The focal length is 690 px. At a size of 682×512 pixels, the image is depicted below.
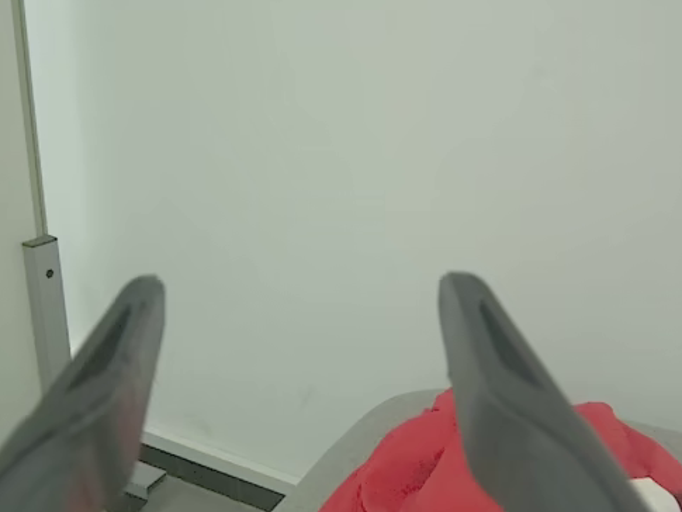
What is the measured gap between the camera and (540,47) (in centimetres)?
65.0

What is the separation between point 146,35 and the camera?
823 mm

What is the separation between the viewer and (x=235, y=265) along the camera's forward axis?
830 mm

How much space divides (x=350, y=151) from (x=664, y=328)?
1.160 feet

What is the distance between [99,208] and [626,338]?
0.656m

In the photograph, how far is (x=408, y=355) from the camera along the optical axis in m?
0.760

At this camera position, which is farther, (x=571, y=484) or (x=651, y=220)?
(x=651, y=220)

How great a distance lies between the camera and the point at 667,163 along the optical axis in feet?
2.050

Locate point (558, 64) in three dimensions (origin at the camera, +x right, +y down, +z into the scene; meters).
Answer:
(0.199, -0.177, 0.647)

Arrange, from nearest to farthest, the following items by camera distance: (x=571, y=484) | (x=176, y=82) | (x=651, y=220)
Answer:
(x=571, y=484) → (x=651, y=220) → (x=176, y=82)

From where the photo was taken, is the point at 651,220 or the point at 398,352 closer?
the point at 651,220

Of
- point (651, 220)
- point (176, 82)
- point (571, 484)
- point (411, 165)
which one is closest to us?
point (571, 484)

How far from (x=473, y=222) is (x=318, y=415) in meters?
0.301

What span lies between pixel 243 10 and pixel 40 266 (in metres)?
0.413

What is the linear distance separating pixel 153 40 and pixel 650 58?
1.779 feet

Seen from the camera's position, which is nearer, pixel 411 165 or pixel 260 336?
pixel 411 165

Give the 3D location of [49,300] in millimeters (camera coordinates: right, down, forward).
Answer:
(-386, 58, 882)

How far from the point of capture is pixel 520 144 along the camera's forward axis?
2.205 ft

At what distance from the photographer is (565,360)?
0.688 metres

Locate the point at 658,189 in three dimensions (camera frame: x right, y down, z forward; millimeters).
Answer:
(284, -60, 631)

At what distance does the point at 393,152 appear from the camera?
72.5cm

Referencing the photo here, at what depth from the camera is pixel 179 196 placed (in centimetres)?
84.4

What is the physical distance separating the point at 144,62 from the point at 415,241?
401 millimetres
